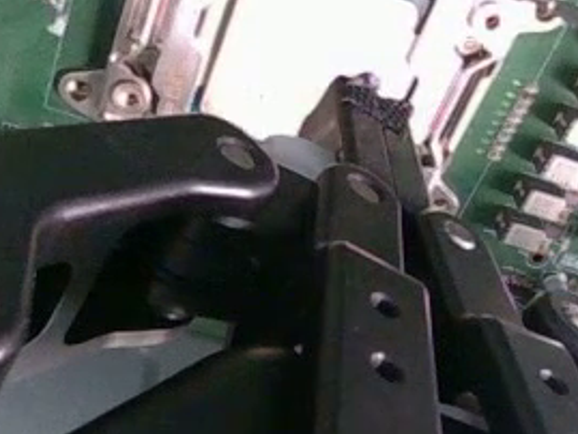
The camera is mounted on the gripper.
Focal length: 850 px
Can you tell me which is farther away, pixel (50, 226) or pixel (409, 241)?
(A) pixel (409, 241)
(B) pixel (50, 226)
-> (A) pixel (409, 241)
Range to pixel (422, 207)?
(A) 6.2cm
(B) 13.1cm
-> (B) 13.1cm
which of pixel (286, 359) and pixel (295, 181) does the camera see from farther away
(A) pixel (286, 359)
(B) pixel (295, 181)
-> (B) pixel (295, 181)
Can you tell how far pixel (480, 125) is from the camera?
(A) 123.2cm
(B) 20.6cm
(C) 67.9cm
(D) 37.4cm
-> (B) 20.6cm
What's the z-distance of pixel (372, 258) from the camera?
(A) 21.0cm
(B) 14.7cm
(C) 30.0cm
(D) 10.3cm
-> (D) 10.3cm
